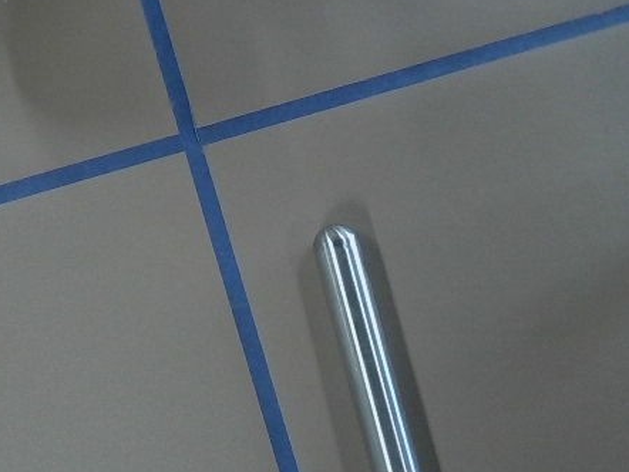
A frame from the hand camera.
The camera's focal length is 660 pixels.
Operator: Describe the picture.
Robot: A shiny metal rod with a rounded end lies on a grey-brown surface marked with crossing blue lines.
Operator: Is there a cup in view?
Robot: No, no cup.
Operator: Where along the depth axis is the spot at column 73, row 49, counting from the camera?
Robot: about 0.348m
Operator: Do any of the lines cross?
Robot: Yes, two blue lines cross in the upper left.
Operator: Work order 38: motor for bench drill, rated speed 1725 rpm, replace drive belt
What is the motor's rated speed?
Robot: The motor's rated speed is 1725 rpm.
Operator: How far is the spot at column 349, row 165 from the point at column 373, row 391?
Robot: about 0.120m
